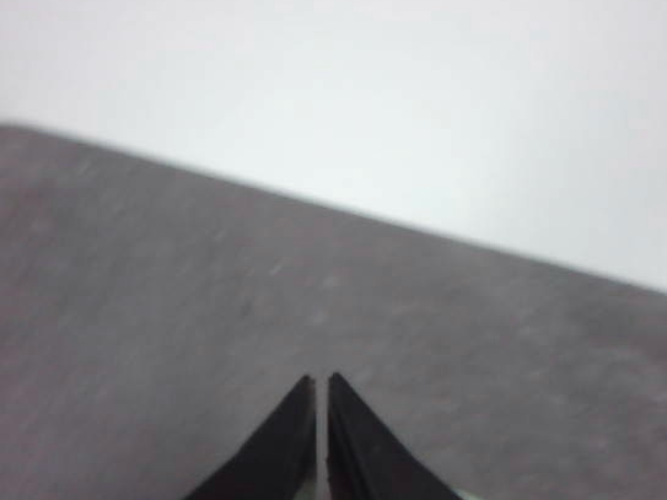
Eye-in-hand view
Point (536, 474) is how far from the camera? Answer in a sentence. The estimated depth of point (536, 474) from the camera is 0.477 metres.
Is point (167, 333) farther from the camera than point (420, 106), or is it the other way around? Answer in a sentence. Of the two, point (167, 333) and point (420, 106), the farther is point (420, 106).
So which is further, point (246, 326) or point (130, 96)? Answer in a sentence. Of point (246, 326) and point (130, 96), the one farther from the camera is point (130, 96).
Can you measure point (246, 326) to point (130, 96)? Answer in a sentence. The Euclidean distance from point (246, 326) to point (130, 96) measures 0.355 metres.
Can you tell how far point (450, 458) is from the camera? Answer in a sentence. Relative to the camera, point (450, 458) sits at a depth of 0.459 metres.
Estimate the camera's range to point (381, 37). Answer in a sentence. Point (381, 37) is at a depth of 0.680 metres.
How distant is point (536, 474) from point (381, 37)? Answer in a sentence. Between point (381, 37) and point (536, 474), the distance is 0.505 metres.
